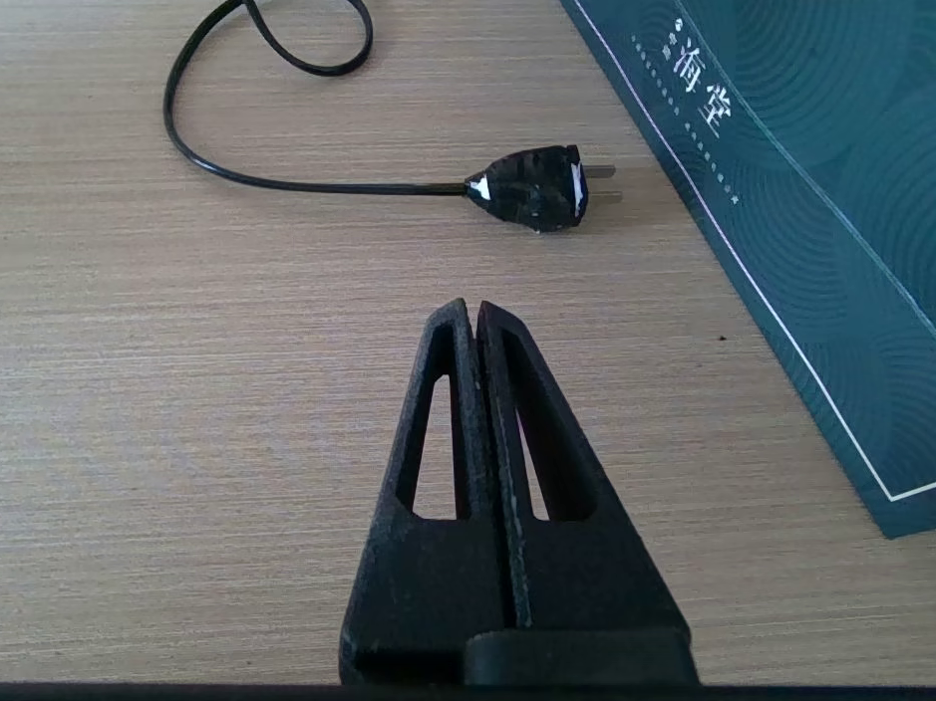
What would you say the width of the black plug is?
around 4.1 cm
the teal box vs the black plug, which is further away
the black plug
